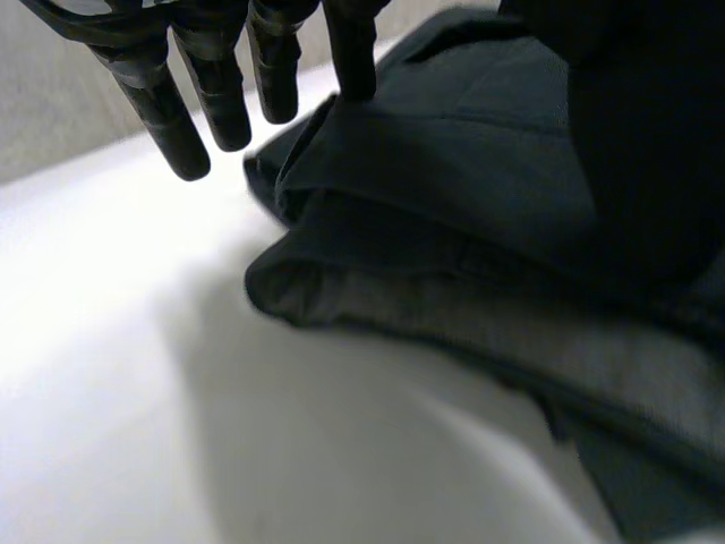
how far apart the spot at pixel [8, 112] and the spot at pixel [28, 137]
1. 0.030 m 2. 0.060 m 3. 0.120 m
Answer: 1
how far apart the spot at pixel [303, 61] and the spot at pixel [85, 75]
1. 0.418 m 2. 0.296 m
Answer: 2
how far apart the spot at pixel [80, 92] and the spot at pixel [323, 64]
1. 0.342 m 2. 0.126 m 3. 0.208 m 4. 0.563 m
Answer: 1
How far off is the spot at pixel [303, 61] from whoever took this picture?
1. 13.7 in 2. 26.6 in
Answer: 2
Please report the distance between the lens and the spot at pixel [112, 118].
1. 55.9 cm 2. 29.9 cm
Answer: 1
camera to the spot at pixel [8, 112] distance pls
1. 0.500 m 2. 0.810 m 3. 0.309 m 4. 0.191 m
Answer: 1
